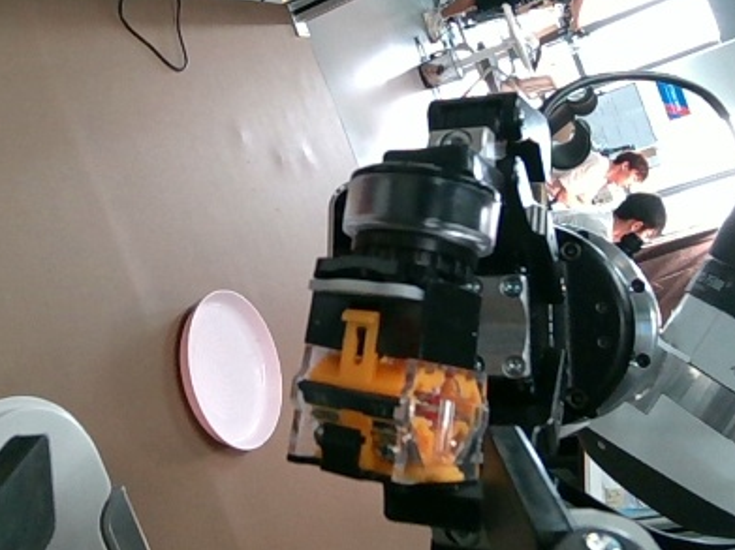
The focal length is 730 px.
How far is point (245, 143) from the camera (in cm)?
110.9
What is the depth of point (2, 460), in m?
0.136
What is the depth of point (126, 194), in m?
0.819
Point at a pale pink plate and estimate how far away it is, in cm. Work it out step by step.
Position in the image: (226, 355)
Edge pixels: (231, 291), (231, 445)
Span in the image = 445 - 291 = 154 px
Actual span ≈ 18.3 cm
Depth = focal length · actual span / span in the image = 730 · 18.3 / 154 = 86.7 cm
